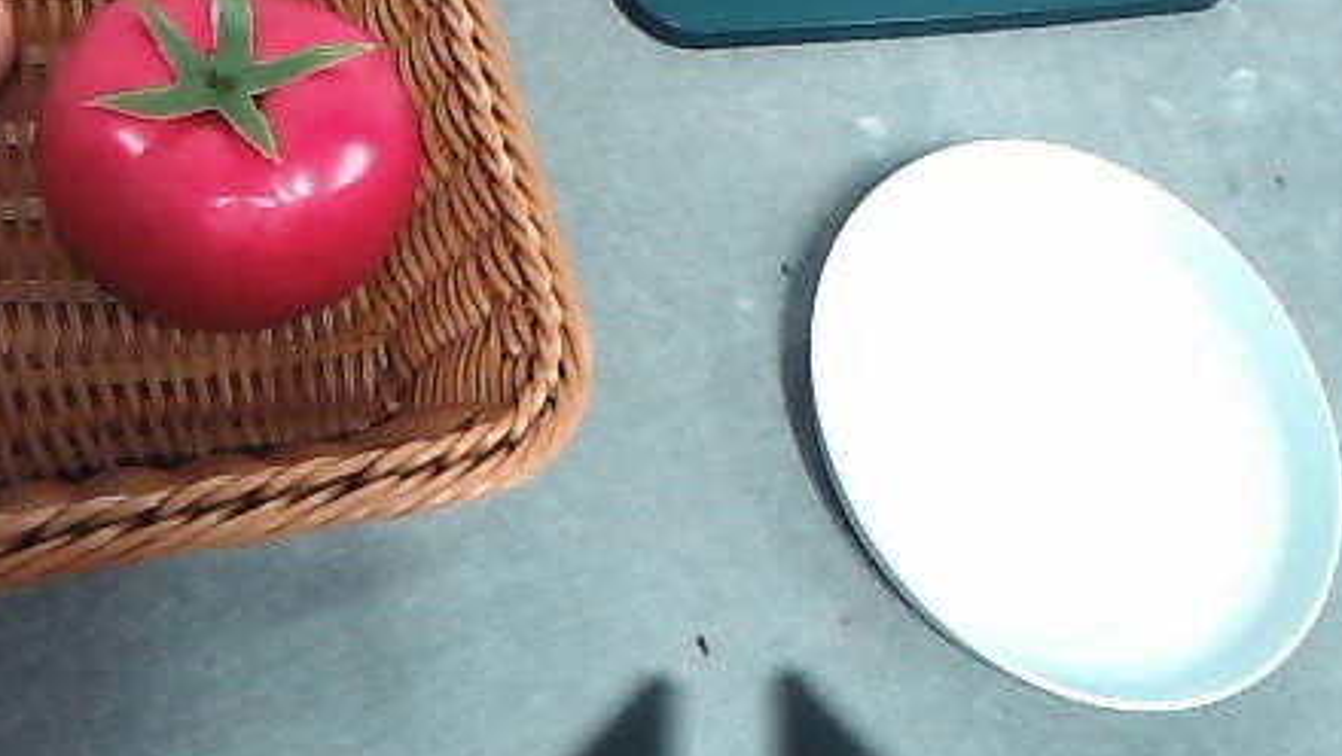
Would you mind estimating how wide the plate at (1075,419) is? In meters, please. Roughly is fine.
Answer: approximately 0.19 m
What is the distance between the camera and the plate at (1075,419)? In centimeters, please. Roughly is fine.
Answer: approximately 44 cm
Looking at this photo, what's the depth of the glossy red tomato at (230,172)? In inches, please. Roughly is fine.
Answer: approximately 11 in
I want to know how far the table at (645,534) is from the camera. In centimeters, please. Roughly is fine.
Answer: approximately 38 cm
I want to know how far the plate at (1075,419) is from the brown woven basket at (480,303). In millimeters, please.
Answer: approximately 204 mm
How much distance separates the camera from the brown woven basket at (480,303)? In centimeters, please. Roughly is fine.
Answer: approximately 34 cm
